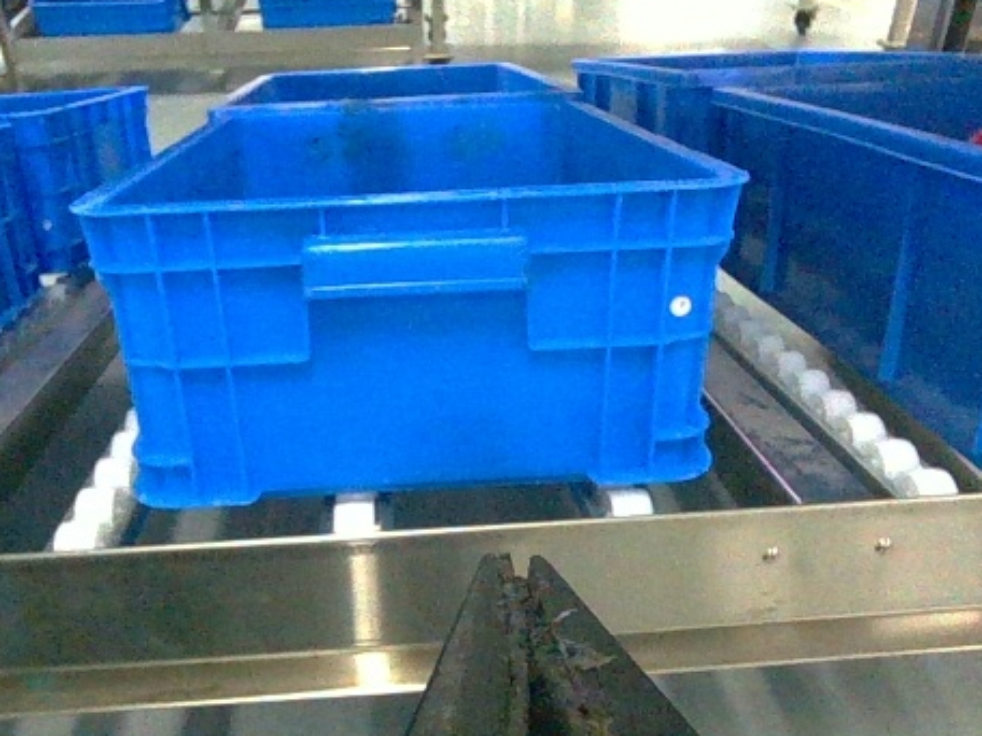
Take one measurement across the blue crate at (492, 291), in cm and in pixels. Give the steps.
True size ≈ 29.1 cm
Opposite edges: (116, 312), (714, 280)
Apparent size = √((714 − 116)² + (312 − 280)²) = 599 px
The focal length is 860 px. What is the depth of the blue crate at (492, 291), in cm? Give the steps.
Distance = focal length × true size ÷ apparent size = 860 × 29.1 ÷ 599 = 41.8 cm
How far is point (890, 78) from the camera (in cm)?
84.5
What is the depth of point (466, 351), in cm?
43.3
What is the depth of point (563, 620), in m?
0.088
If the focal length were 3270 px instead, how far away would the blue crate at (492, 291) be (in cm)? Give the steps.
Distance = focal length × true size ÷ apparent size = 3270 × 29.1 ÷ 599 = 158.9 cm
